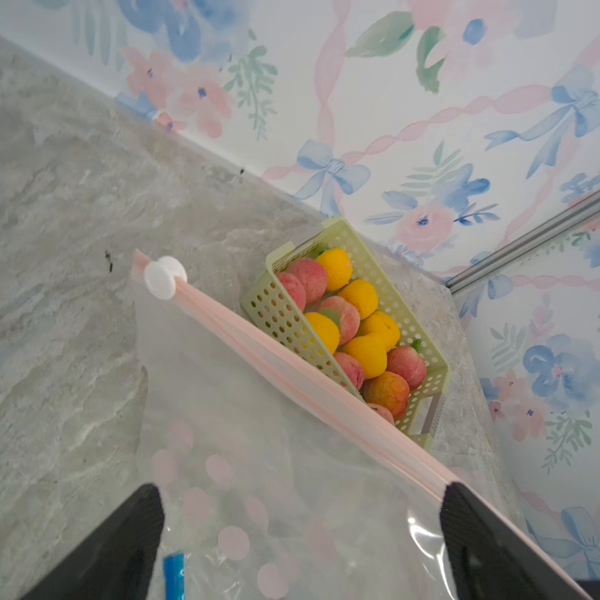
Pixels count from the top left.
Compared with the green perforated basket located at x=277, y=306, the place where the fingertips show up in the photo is lower.
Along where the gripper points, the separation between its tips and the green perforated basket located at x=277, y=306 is 29 centimetres.
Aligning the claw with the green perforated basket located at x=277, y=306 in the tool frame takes 3 centimetres to the left and 9 centimetres down.
